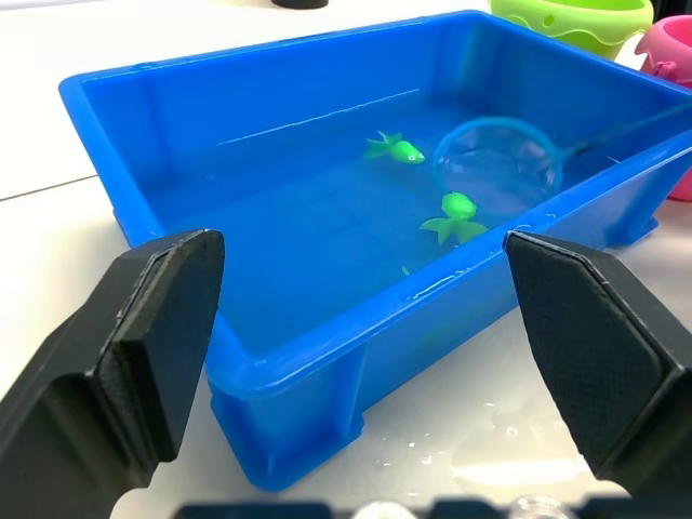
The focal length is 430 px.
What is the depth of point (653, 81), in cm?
24.8
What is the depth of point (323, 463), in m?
0.157
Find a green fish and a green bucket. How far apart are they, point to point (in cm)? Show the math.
Green fish: at (402, 150), depth ≈ 28.0 cm
Green bucket: at (597, 26), depth ≈ 29.5 cm
Offset in the image plane ≈ 16.9 cm
Depth offset = 29.5 - 28.0 = 1.5 cm
Distance = √(offset in the image plane² + depth offset²) = √(16.9² + 1.5²) = 17.0 cm
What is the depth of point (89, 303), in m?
0.062
